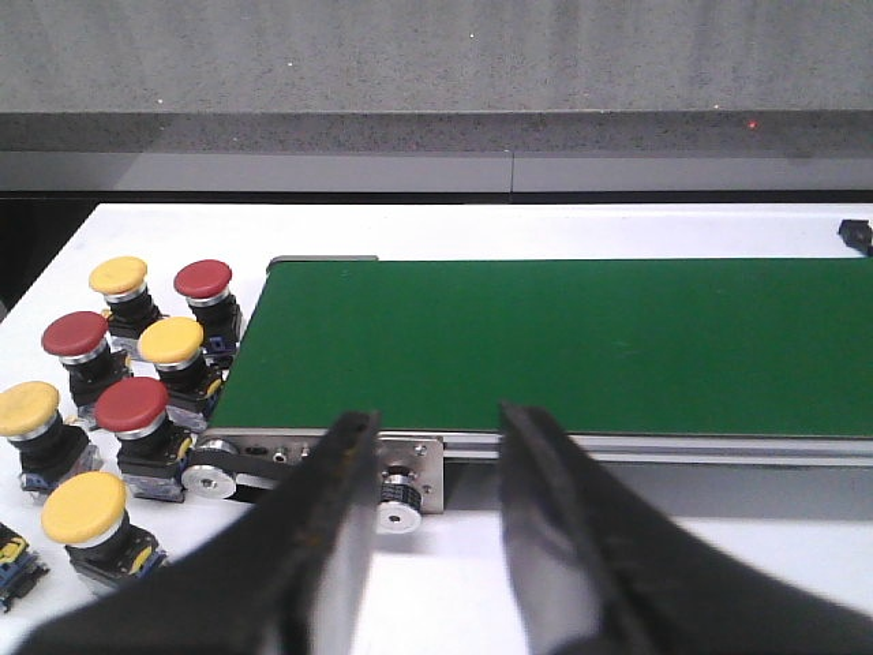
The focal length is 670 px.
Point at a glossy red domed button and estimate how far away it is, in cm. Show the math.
Position in the image: (77, 333)
Opposite edges: (44, 333), (104, 333)
Span in the image = 104 - 44 = 60 px
Actual span ≈ 3.7 cm
Distance from the camera = focal length * actual span / span in the image = 670 * 3.7 / 60 = 41.3 cm
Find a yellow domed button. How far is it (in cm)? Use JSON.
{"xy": [86, 505], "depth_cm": 32.1}
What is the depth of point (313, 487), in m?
0.09
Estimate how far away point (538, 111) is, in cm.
57.8
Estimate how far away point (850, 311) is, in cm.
40.6
